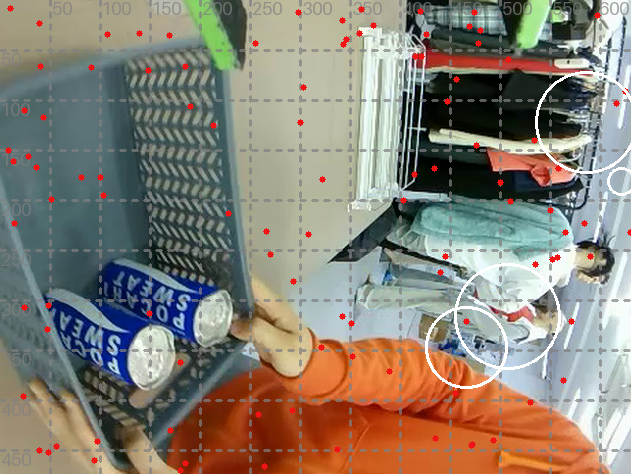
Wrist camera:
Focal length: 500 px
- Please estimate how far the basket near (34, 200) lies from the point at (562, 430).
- 26.9 inches
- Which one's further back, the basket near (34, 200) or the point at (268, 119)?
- the point at (268, 119)
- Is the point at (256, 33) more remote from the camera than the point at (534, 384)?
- no
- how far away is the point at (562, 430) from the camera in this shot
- 23.2 inches
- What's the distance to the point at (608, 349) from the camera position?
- 165.0 inches
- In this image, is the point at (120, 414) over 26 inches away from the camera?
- no
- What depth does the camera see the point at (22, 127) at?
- 13.9 inches
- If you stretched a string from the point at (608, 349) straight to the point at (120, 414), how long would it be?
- 194.6 inches
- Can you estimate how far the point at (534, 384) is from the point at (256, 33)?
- 227.1 inches
